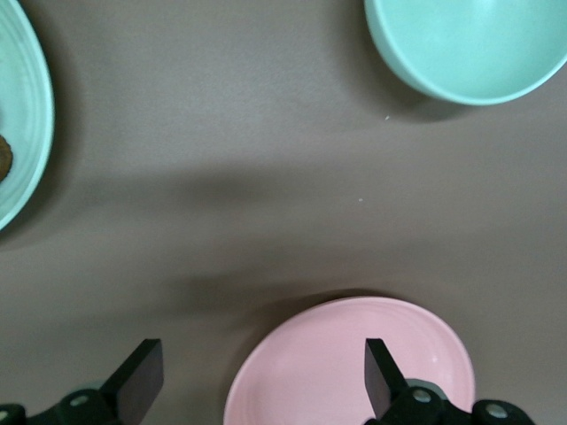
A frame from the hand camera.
depth to the pink plate at (349,363):
277 mm
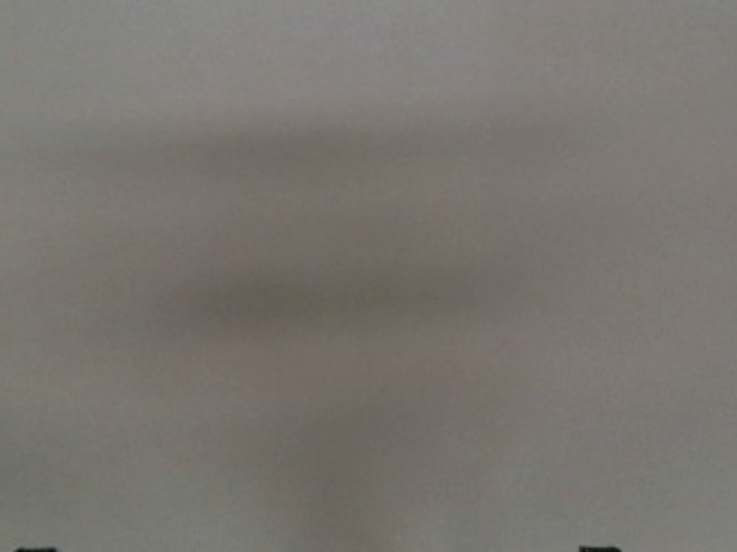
depth to the surface at (499,138):
567 mm
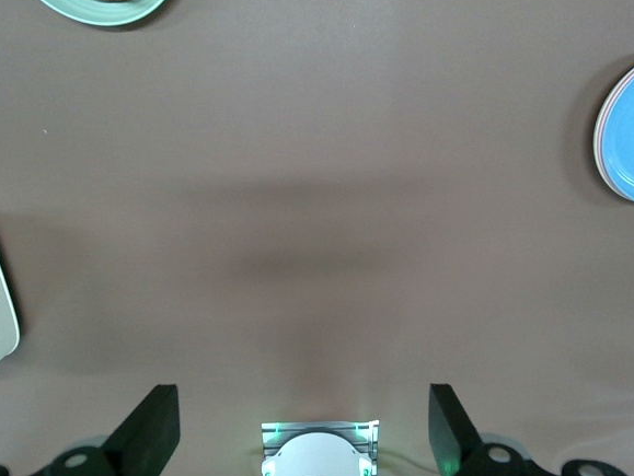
depth to the pink plate at (599,130):
533 mm
